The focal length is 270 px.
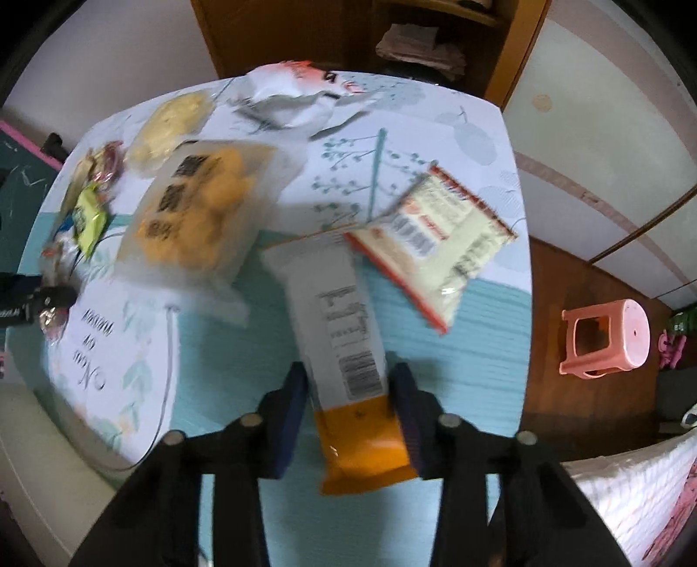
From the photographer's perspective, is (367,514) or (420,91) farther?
(420,91)

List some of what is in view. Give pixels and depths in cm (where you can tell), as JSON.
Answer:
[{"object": "pink stool", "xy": [604, 345]}, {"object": "tablecloth", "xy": [244, 392], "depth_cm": 12.6}, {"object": "wooden cabinet", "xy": [340, 31]}]

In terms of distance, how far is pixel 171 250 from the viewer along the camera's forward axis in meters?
0.109

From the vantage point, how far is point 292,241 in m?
0.132

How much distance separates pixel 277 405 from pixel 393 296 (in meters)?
0.081

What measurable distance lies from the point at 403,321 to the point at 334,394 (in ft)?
0.168

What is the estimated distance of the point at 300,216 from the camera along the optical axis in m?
0.151

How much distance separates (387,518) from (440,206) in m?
0.173

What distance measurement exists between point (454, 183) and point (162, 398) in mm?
218

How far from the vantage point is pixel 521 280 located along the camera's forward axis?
14.0 cm

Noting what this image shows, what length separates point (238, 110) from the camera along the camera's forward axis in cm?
18.5

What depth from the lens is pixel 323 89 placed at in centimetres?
12.6

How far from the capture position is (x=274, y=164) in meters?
0.129

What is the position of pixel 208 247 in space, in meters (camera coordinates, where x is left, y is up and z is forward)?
(0.067, 0.025, 0.113)

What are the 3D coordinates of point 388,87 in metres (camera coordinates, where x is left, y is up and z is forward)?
(-0.037, 0.200, 0.189)

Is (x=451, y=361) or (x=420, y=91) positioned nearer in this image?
(x=451, y=361)

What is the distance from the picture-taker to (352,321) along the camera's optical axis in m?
0.121

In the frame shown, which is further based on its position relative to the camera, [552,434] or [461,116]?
[552,434]
